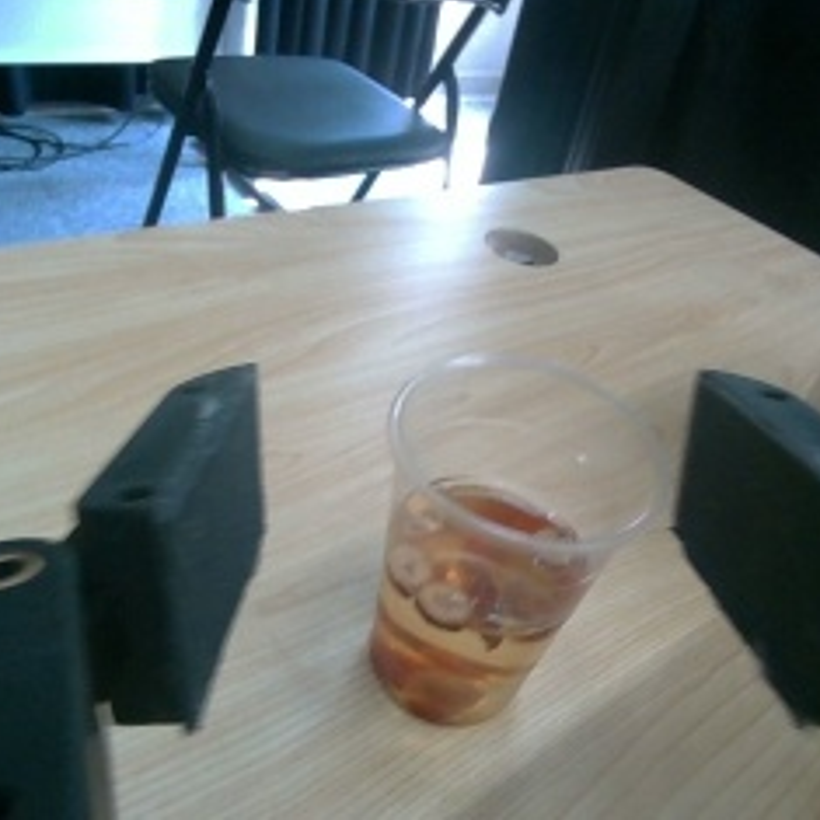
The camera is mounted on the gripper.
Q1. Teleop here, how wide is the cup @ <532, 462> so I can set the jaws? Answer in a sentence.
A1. I'd say 5.8 cm.

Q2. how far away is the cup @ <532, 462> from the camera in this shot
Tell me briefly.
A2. Around 22.2 cm.

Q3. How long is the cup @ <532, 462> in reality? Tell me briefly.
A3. About 10.2 cm.

